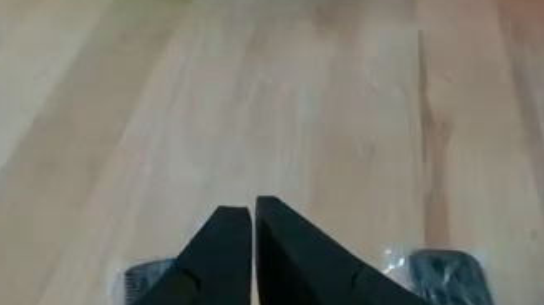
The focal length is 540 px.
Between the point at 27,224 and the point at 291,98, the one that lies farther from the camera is the point at 291,98.
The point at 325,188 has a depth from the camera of 9.5 inches.
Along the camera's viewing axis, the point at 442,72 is 11.9 inches out.
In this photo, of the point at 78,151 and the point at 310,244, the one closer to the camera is the point at 310,244.
